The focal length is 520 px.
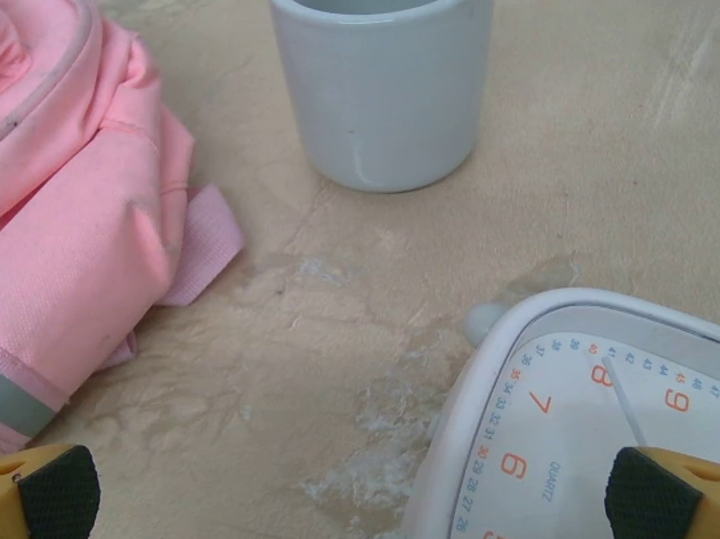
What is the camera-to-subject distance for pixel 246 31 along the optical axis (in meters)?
0.302

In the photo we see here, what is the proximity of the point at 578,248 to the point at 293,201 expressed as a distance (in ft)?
0.361

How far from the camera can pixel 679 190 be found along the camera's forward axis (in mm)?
199

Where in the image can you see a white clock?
[590, 471]

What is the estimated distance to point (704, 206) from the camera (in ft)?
0.632

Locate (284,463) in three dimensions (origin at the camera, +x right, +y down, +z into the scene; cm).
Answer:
(-2.2, 5.6, 14.8)

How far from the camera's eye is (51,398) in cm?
14.6

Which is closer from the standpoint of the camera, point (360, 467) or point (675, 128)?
point (360, 467)

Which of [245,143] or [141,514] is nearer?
[141,514]

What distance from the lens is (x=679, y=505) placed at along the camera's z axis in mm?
75

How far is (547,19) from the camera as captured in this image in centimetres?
28.2

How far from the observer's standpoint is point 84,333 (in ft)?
0.490

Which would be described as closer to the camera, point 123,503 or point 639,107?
point 123,503

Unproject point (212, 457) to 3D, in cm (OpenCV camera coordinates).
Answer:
(-4.4, 5.5, 15.1)

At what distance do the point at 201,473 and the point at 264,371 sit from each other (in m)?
0.035

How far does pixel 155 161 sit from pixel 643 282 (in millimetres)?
168

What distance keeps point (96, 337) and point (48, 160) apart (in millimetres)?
58

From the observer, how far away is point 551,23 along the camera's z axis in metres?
0.278
